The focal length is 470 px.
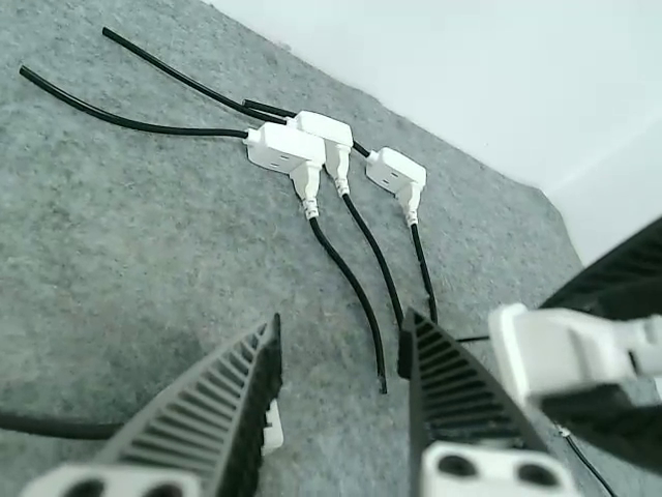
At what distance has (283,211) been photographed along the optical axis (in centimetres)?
31.8

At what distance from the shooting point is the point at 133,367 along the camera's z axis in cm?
19.6

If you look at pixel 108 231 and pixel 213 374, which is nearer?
pixel 213 374

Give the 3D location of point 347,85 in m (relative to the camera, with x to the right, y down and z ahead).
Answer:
(0.021, -0.181, 0.513)

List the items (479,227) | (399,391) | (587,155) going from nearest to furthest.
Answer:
1. (399,391)
2. (479,227)
3. (587,155)

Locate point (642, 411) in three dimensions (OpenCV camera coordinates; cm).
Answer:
(6.0, 3.1, 8.9)

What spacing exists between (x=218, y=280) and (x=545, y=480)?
0.199 m

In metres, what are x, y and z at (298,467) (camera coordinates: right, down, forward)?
(-0.014, 0.101, 0.217)

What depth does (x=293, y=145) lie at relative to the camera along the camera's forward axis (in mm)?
320

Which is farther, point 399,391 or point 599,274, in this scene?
point 399,391

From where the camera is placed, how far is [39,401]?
16.8 centimetres

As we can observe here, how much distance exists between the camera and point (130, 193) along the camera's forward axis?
245 mm

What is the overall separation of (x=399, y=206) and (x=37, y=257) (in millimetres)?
300

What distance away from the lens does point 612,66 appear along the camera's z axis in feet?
1.907

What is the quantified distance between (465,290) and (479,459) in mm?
359

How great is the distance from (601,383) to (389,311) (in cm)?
23.6

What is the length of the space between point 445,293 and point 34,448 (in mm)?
309

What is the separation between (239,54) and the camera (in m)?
0.402

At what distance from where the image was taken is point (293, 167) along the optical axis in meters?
0.332

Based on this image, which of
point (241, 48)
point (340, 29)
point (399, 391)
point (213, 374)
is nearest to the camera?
point (213, 374)

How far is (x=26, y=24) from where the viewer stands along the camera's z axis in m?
0.265

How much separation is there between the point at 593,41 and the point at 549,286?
0.289 m

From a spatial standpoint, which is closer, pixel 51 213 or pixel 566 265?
pixel 51 213
